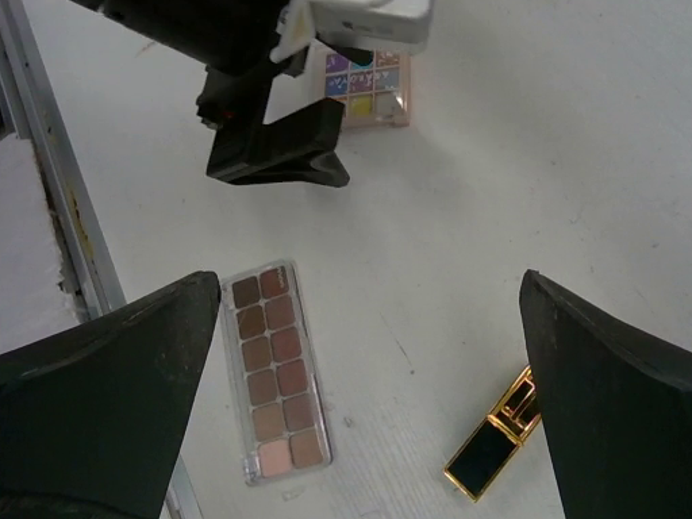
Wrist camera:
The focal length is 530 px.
Query: Sanity check: how long is the long brown eyeshadow palette at column 269, row 349 really? No need to be exact. Don't use digits.
Result: One hundred thirty millimetres
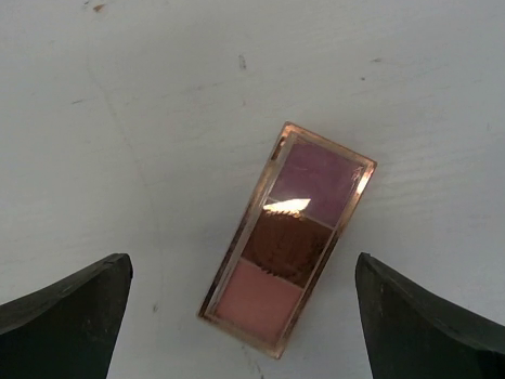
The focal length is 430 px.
Query: Sanity check: how long is the palette at column 309, row 188 really? No need to be exact. Don't use digits.
Result: One hundred seven millimetres
